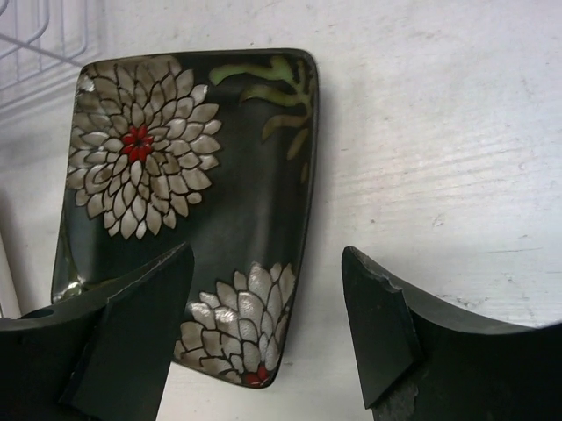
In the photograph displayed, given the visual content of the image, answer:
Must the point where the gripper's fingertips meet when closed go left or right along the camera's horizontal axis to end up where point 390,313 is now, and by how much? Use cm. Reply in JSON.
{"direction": "right", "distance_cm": 3.4}

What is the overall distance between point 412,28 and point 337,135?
0.071m

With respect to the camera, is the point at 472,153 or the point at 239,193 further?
the point at 239,193

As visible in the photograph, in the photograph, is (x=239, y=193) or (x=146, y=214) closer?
(x=239, y=193)

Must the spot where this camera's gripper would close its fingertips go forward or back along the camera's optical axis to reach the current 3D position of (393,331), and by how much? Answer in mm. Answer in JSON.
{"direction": "back", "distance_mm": 64}

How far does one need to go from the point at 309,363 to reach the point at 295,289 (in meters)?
0.054

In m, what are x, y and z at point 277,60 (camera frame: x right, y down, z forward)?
(-0.002, -0.088, 0.193)

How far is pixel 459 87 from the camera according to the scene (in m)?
0.180

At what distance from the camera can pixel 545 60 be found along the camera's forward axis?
16.6cm

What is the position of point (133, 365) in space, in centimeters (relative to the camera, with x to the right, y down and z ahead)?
(-3.9, 3.9, 8.9)

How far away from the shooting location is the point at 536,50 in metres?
0.167

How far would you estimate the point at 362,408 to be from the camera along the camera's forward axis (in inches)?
7.60

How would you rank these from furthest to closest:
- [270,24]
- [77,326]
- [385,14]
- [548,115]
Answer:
[270,24], [385,14], [548,115], [77,326]

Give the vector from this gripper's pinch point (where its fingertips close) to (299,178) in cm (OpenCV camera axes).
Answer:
(1.7, -3.7, 4.1)

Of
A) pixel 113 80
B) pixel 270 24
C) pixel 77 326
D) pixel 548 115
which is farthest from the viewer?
pixel 113 80

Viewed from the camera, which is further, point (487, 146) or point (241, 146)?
point (241, 146)

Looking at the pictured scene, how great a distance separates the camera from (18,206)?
0.319 metres

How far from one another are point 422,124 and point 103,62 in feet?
0.724

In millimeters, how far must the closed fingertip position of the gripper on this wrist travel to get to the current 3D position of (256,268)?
63

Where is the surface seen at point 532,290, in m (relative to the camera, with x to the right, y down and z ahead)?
(0.121, 0.036, 0.164)

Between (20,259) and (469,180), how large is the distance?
37.1 centimetres

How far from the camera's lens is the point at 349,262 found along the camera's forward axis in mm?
137

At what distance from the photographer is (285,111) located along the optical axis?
0.200 m

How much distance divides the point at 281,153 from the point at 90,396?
0.156 metres

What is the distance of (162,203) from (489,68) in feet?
0.700

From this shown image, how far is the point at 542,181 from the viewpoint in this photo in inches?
6.47

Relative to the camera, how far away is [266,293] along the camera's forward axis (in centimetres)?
20.4
